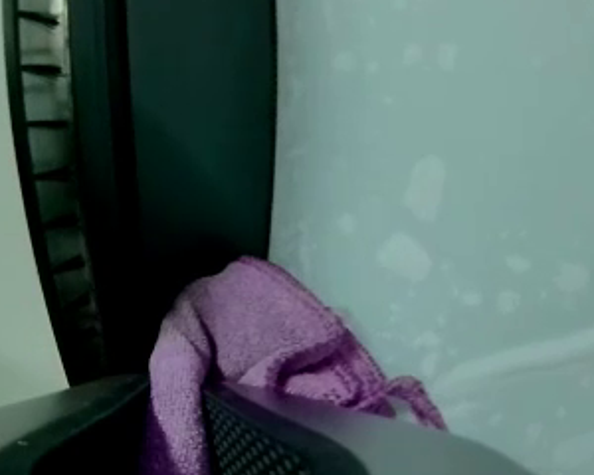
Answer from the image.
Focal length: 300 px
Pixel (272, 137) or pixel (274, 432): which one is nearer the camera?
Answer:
pixel (274, 432)
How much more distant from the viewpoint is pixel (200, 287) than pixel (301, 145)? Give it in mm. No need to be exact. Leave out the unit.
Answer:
21
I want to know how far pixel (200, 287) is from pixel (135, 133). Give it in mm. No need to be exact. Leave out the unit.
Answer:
62
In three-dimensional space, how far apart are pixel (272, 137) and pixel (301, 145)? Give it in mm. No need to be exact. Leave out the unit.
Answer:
30
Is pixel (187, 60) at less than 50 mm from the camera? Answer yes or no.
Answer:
No.
